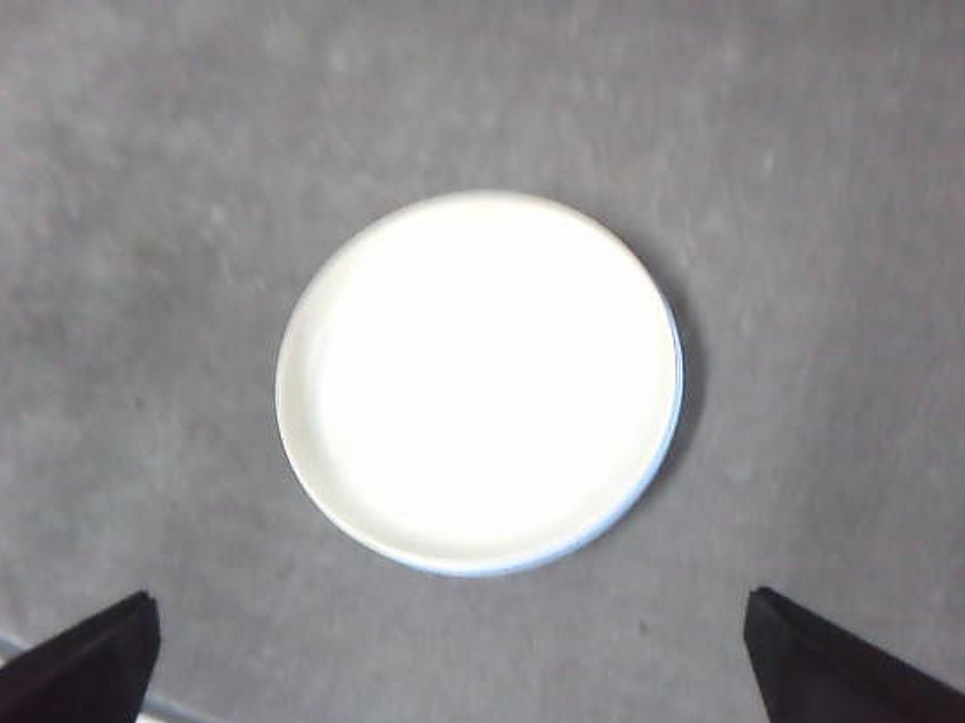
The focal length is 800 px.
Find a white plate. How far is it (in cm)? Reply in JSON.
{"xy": [478, 373], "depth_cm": 42.8}
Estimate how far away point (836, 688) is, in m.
0.097
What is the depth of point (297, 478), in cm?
44.4
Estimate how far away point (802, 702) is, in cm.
10.5
